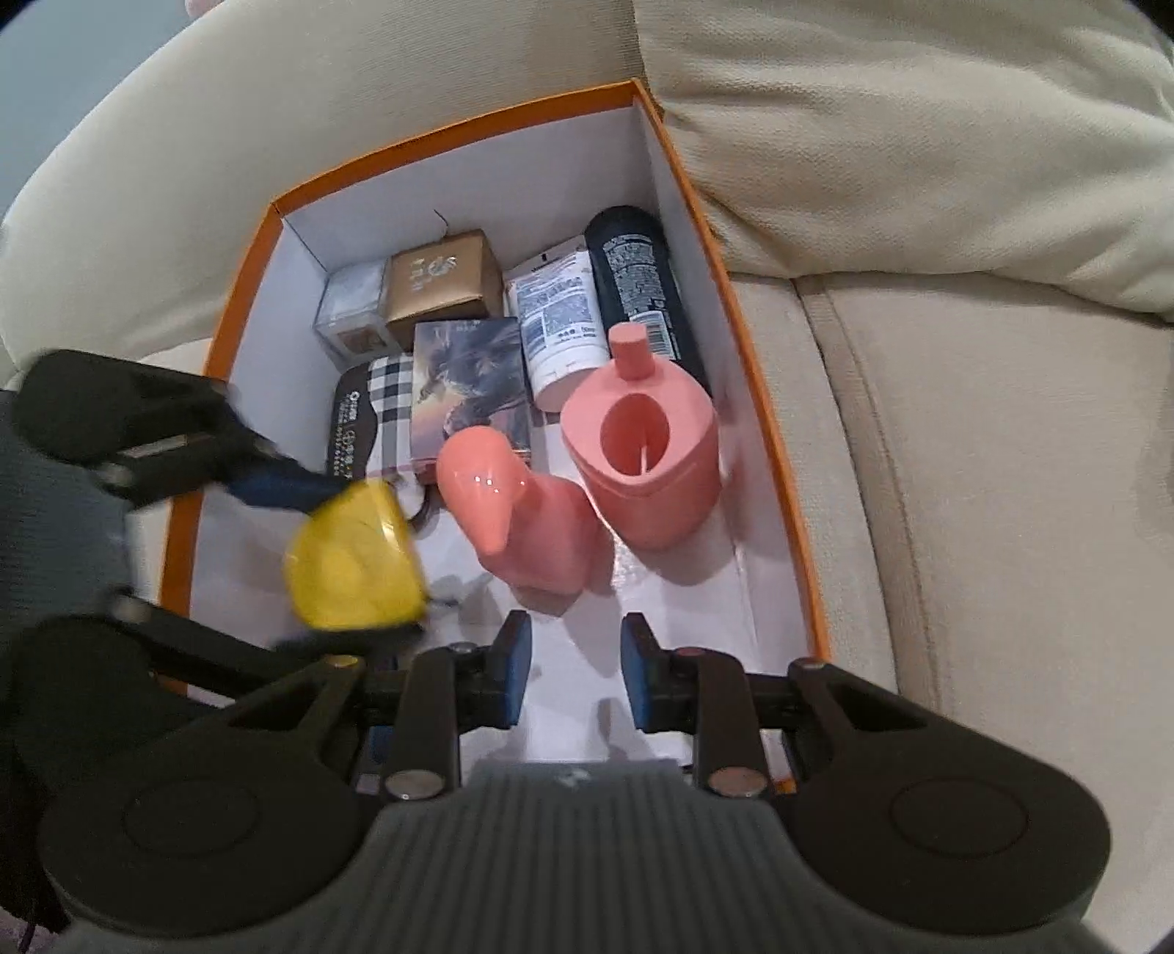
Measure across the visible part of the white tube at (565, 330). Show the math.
Actual span ≈ 4.0 cm
Edge pixels: (521, 341), (601, 322)
Apparent span = √((601 - 521)² + (341 - 322)²) = 82 px
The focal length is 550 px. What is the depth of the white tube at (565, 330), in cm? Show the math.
Distance = focal length · actual span / apparent span = 550 · 4.0 / 82 = 26.8 cm
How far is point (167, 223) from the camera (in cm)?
33.9
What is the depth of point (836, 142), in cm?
19.8
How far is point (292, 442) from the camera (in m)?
0.252
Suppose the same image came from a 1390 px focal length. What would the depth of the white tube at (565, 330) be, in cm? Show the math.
Distance = focal length · actual span / apparent span = 1390 · 4.0 / 82 = 67.8 cm
